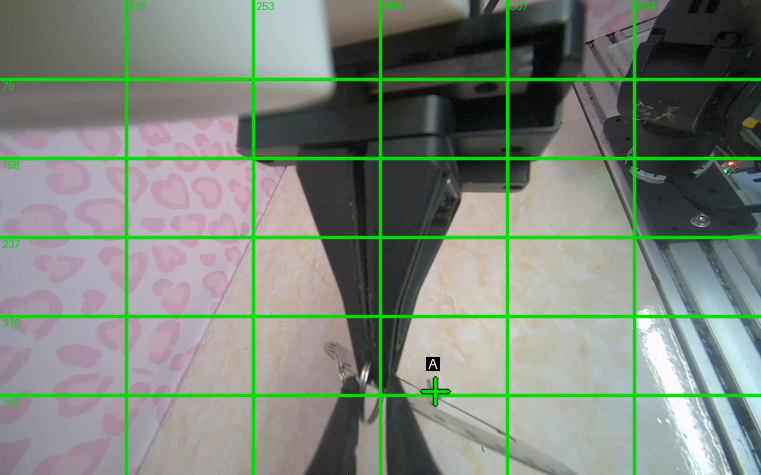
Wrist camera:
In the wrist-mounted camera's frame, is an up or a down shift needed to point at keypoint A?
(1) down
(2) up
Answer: 1
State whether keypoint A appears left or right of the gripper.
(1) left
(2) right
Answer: 2
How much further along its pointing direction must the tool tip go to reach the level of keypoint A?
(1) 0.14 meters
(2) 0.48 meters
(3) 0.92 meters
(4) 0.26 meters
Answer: 1
